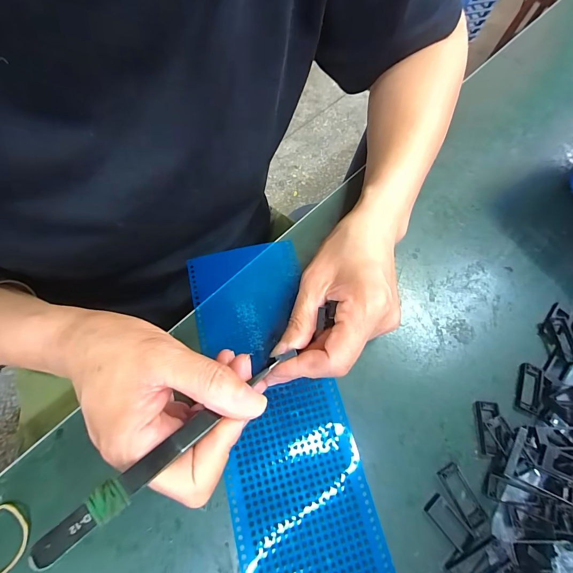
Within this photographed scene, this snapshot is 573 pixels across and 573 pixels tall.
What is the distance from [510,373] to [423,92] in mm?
243

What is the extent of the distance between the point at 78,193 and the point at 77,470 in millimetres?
167

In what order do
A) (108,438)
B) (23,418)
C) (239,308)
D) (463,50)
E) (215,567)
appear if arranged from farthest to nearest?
(23,418) → (463,50) → (239,308) → (215,567) → (108,438)

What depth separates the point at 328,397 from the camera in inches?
9.17

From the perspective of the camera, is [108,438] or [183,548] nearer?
[108,438]

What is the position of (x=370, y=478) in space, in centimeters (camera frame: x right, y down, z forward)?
(5.6, 12.7, 21.6)

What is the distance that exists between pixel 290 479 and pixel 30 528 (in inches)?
6.00

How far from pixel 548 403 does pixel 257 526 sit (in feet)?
0.744

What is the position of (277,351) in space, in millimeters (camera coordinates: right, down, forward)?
(-6, 43, 213)

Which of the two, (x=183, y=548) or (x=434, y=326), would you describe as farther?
(x=434, y=326)

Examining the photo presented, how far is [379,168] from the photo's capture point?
0.829 ft

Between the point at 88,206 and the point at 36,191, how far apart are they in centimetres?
2.7

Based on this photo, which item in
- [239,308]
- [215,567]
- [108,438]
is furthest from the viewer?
[239,308]

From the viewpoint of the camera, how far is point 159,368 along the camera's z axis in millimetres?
163

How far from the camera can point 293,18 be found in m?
0.220

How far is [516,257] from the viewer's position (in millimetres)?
302

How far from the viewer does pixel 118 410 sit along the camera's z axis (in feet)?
0.501

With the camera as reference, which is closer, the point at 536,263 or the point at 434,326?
the point at 434,326

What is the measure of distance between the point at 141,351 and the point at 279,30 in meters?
0.221

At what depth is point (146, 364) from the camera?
0.538 ft

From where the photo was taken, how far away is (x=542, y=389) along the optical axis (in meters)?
0.248

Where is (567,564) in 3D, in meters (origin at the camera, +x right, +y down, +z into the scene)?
(0.148, 0.146, 0.171)

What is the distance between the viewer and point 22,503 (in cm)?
19.0
